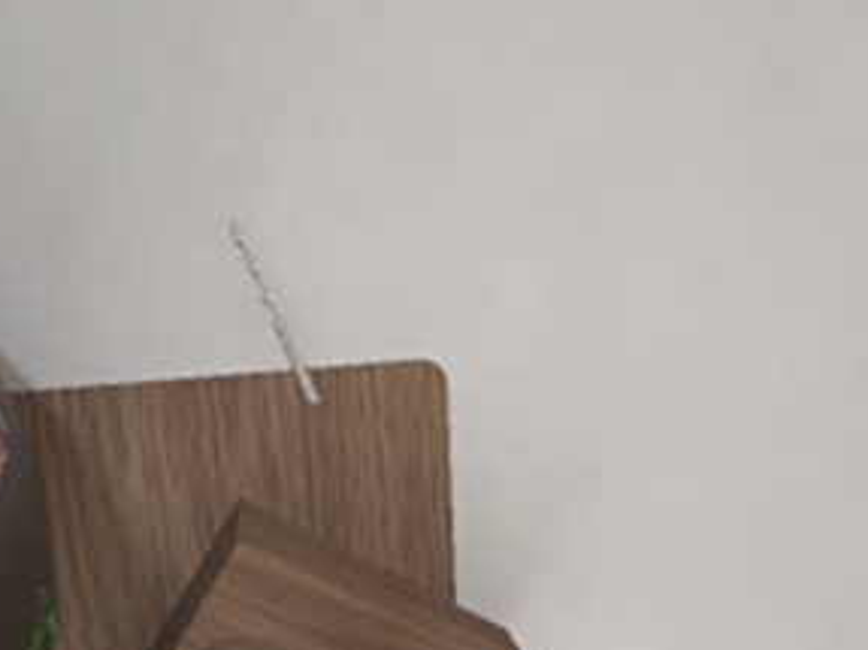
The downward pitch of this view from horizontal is 75 deg.
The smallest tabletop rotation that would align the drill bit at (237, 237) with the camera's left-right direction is 68 deg.
